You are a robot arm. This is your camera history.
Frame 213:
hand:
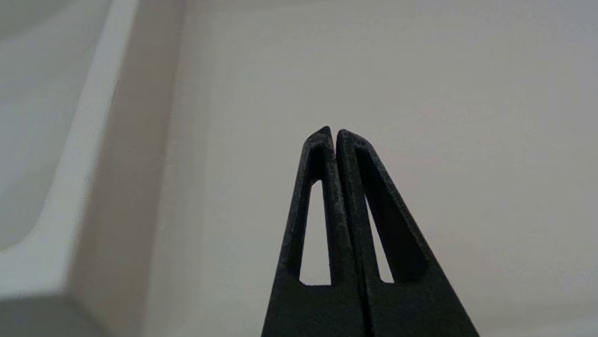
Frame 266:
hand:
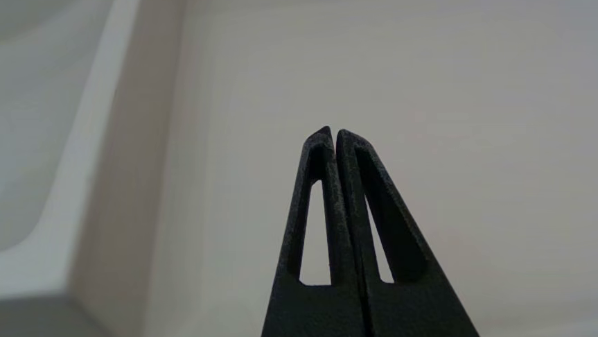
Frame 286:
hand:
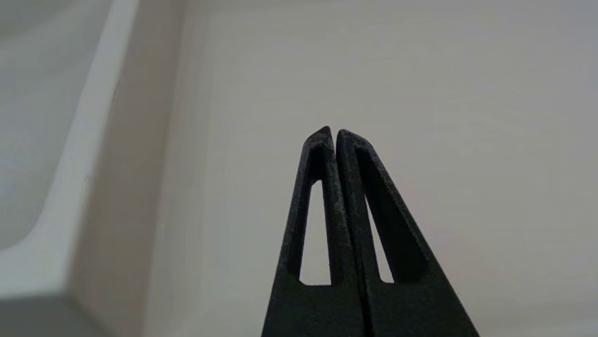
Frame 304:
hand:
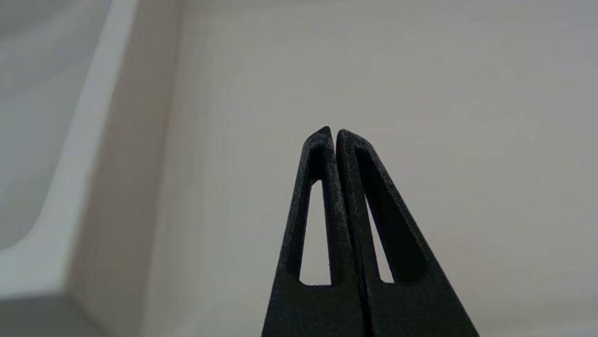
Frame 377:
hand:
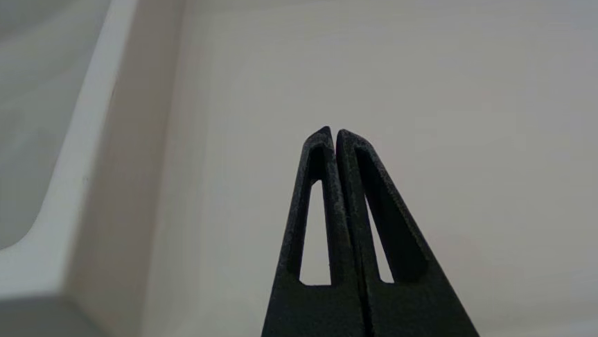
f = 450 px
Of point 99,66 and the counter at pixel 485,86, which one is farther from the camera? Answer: counter at pixel 485,86
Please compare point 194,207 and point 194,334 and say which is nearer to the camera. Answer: point 194,334
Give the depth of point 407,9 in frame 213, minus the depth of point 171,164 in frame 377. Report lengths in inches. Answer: 2.6
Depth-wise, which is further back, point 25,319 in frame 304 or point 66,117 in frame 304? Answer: point 66,117 in frame 304
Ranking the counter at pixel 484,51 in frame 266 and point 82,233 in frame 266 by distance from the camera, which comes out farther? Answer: counter at pixel 484,51 in frame 266
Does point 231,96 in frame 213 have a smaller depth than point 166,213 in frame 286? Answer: nope
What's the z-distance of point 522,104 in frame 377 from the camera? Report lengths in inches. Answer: 9.8
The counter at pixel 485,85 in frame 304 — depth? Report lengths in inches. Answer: 10.3
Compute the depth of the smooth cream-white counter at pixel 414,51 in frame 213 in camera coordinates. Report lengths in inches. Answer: 11.2
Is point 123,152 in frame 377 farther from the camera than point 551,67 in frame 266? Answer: nope
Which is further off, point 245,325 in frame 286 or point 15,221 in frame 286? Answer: point 15,221 in frame 286
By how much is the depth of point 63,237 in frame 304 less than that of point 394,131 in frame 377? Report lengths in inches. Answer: 3.5
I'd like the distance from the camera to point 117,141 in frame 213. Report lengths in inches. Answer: 7.7
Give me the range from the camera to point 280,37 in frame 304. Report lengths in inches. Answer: 11.9
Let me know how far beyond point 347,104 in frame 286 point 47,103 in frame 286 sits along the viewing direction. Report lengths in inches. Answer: 2.4
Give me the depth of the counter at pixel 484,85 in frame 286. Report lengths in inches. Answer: 10.3
